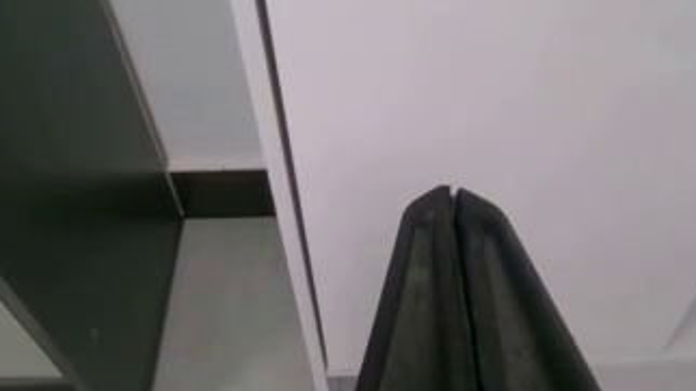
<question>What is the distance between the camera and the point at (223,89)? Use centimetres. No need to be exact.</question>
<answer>71</answer>
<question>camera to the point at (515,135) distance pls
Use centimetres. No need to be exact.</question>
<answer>35</answer>
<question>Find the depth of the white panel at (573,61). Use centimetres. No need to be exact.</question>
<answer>32</answer>
